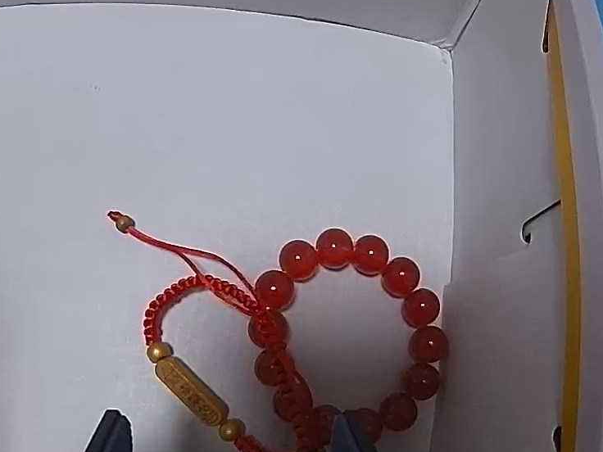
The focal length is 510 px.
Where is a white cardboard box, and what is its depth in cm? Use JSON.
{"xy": [248, 12], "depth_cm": 20.2}
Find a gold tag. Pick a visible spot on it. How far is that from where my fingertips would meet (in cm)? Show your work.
Where the fingertips would meet: pixel (241, 439), depth ~ 12.9 cm
Gold tag: pixel (193, 393), depth ~ 17.2 cm
Forward = object depth - fingertip depth = 17.2 - 12.9 = 4.3 cm
Right of the fingertips ~ -1.6 cm
Down from the fingertips ~ -0.4 cm
Total distance = sqrt(forward**2 + right**2 + down**2) = sqrt(4.3**2 + (-1.6)**2 + (-0.4)**2) = 4.6 cm
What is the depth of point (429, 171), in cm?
19.0
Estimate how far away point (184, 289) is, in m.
0.178
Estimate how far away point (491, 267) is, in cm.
14.7
